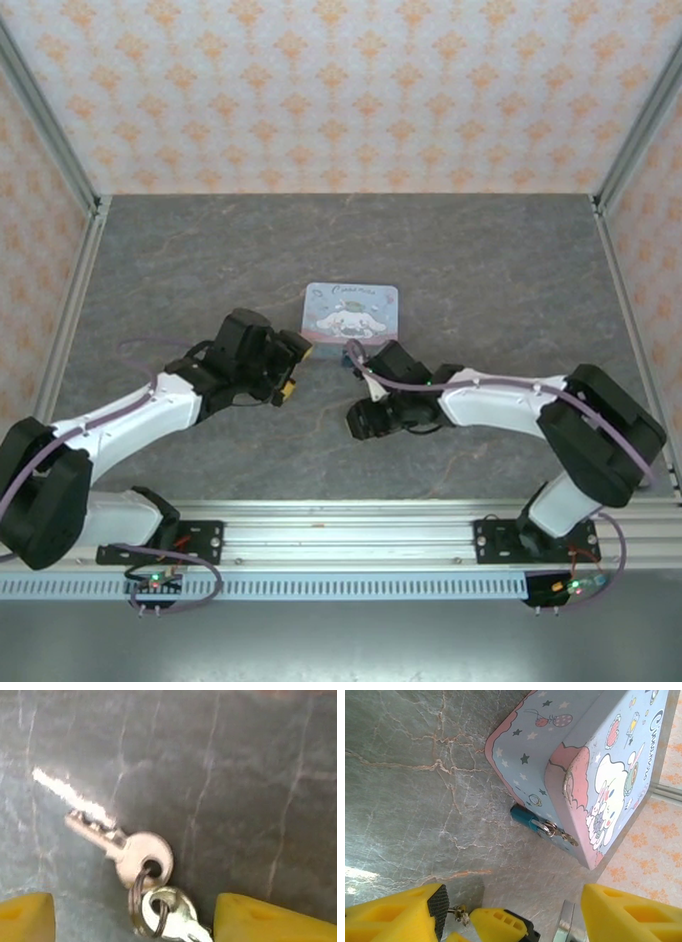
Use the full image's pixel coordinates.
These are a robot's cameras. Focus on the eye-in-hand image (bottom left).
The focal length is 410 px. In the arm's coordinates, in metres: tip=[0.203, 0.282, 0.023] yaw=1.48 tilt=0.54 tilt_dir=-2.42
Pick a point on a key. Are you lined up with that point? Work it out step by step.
Key: pixel (128, 852)
Going straight down, the gripper lands at: (144, 902)
Offset right in the image ~ -0.005 m
Offset up in the image ~ 0.012 m
Image right, in the arm's axes = (cos(yaw), sin(yaw)) = (cos(1.48), sin(1.48)) = (0.091, 0.996)
Image up, in the arm's axes = (-sin(yaw), cos(yaw)) = (-0.996, 0.091)
Move = offset right * image right + offset up * image up = -0.005 * (0.091, 0.996) + 0.012 * (-0.996, 0.091) = (-0.012, -0.004) m
New position = tip + move = (0.203, 0.282) + (-0.012, -0.004) = (0.191, 0.278) m
Length of the move = sqrt((-0.012)**2 + (-0.004)**2) = 0.013 m
Lined up (within 0.02 m)? 0.013 < 0.02, so yes
